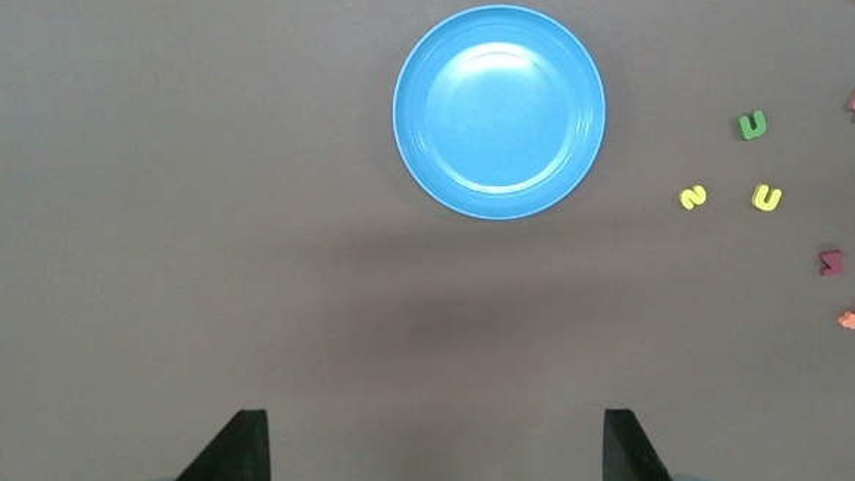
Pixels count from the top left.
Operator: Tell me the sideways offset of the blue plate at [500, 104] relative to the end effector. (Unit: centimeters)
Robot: right 3.5 cm
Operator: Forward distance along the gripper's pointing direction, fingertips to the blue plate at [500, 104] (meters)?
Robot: 0.391 m
